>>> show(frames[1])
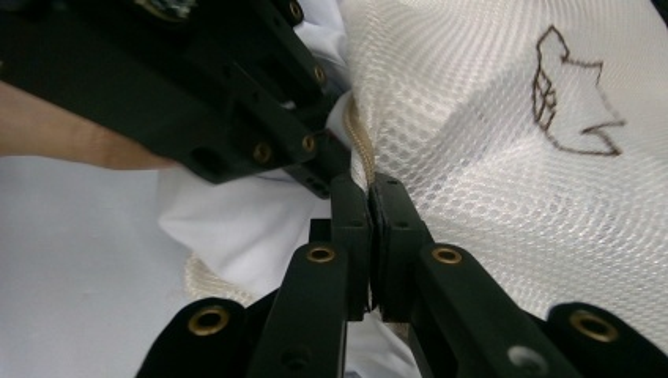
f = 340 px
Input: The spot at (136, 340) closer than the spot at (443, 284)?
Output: No.
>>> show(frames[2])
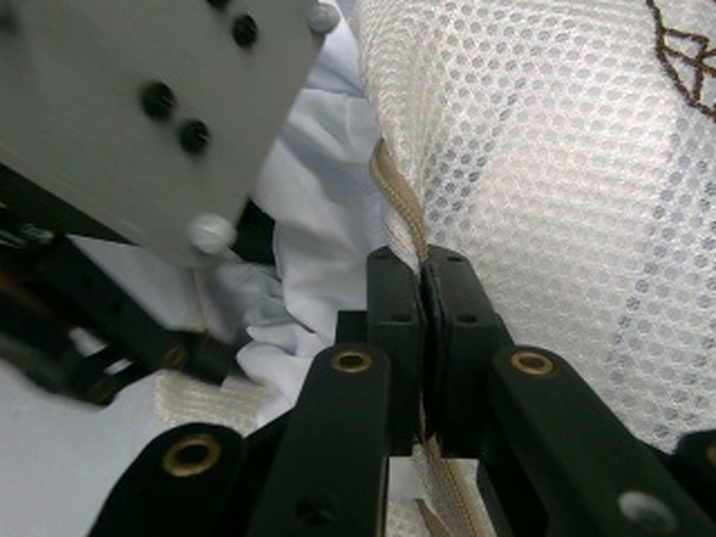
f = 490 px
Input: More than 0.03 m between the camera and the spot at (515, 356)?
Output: Yes.
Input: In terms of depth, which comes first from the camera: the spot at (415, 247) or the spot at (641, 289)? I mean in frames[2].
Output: Pretty sure it's the spot at (415, 247).
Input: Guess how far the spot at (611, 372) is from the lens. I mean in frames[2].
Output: Looks like 0.143 m.
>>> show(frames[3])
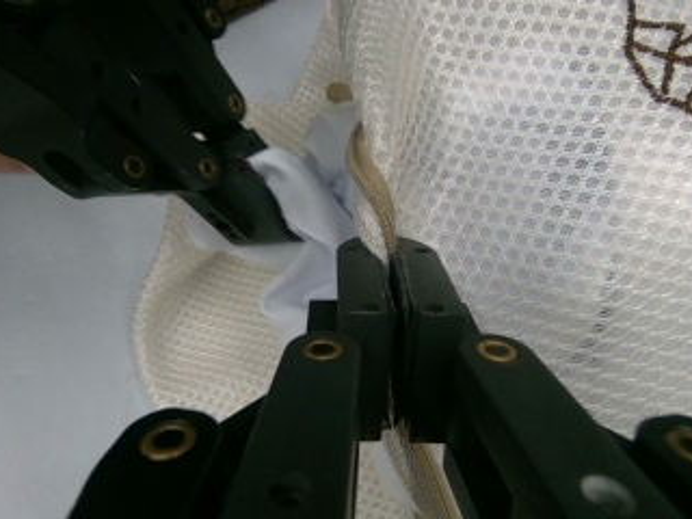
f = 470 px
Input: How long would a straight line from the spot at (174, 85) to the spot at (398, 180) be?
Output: About 0.073 m apart.
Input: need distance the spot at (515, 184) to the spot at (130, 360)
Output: Around 0.162 m, point to point.
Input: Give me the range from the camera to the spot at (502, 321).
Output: Its depth is about 0.150 m.
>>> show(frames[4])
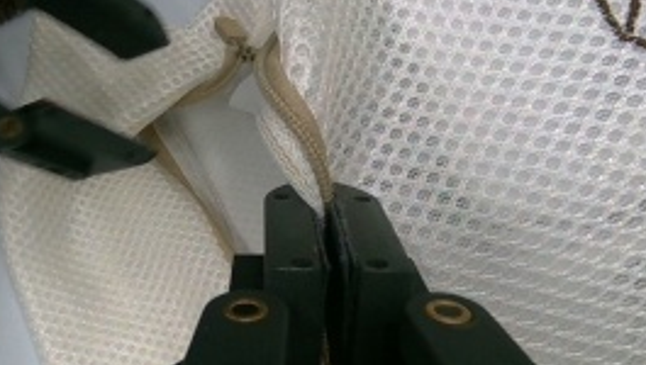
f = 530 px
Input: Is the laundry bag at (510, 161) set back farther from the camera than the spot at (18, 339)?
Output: No.
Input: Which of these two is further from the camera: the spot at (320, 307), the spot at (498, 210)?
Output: I think the spot at (498, 210).
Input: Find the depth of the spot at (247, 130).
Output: Estimated at 0.207 m.
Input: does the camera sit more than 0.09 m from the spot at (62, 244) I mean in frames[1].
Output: Yes.
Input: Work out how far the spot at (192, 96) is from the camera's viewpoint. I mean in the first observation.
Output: The spot at (192, 96) sits about 0.078 m away.
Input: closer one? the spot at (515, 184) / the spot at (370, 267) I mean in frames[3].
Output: The spot at (370, 267) is closer to the camera.
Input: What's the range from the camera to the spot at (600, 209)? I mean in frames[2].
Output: It's 0.156 m away.
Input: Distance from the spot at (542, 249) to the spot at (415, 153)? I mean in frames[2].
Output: About 0.052 m apart.
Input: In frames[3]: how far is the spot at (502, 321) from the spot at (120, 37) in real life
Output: Best guess: 0.135 m.
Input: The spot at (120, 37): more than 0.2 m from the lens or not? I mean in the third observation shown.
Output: No.
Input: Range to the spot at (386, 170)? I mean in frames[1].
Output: Approximately 0.127 m.
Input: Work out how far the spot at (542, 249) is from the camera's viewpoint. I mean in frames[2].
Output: About 0.154 m.
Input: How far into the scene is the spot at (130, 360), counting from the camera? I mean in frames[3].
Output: It's roughly 0.191 m from the lens.
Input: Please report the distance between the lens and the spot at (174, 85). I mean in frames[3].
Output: I'd estimate 0.131 m.
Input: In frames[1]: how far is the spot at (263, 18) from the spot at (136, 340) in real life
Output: I'd say 0.175 m.
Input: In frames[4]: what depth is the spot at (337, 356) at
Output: 0.084 m or so.
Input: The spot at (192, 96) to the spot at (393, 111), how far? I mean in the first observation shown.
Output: Around 0.074 m, point to point.
